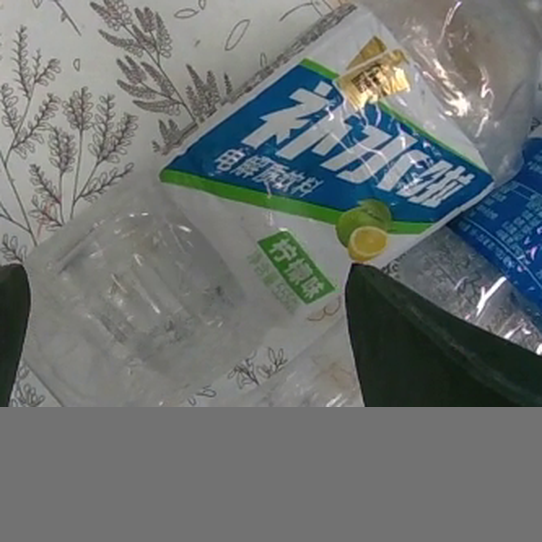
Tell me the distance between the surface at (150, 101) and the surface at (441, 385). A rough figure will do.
16 cm

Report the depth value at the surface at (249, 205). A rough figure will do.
17 cm

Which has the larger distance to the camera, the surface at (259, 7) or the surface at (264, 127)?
The surface at (259, 7)

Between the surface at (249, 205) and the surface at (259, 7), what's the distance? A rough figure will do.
9 cm

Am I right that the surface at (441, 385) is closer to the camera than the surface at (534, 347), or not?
Yes

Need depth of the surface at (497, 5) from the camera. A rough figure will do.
17 cm

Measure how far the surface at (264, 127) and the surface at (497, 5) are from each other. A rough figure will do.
7 cm

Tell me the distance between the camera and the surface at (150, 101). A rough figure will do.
23 cm

